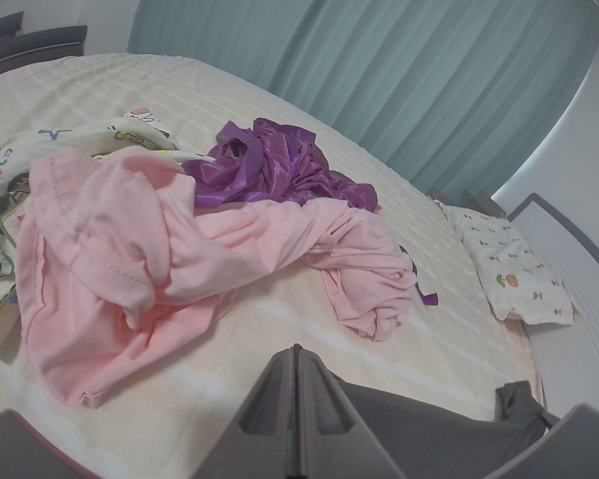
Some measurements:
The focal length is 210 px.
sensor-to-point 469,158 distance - 41 inches
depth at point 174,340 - 4 inches
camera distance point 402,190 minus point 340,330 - 21 inches
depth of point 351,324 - 8 inches
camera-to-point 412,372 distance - 7 inches
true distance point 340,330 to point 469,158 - 58 inches
